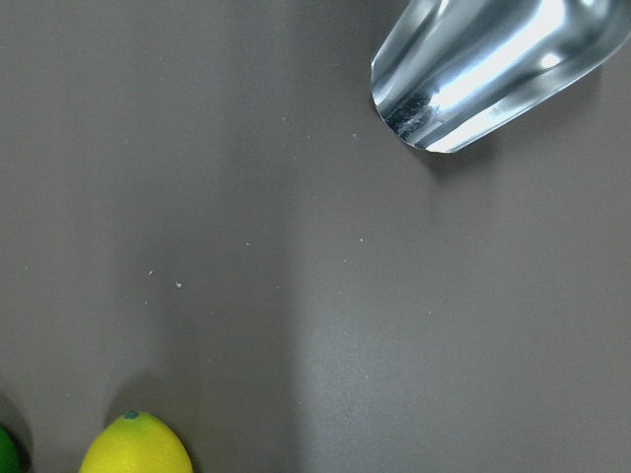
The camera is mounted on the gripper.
**Between the surface at (23, 450) and the surface at (410, 74), which is nearer the lens?**
Pretty sure it's the surface at (410, 74).

**Which is more close to camera, the surface at (84, 243) or the surface at (443, 16)?**
Pretty sure it's the surface at (443, 16).

**The metal scoop at (493, 70) and the surface at (270, 220): distance? Use cm.**
My estimate is 15.4 cm.

**What distance is the surface at (270, 220) from the camera at? Use cm.**
I'd say 28.6 cm.

**Give me the range from the camera to the metal scoop at (493, 70). Use cm.**
Its depth is about 24.9 cm.

**Need depth of the surface at (553, 134) from the camera. Use cm.**
27.1 cm or so.

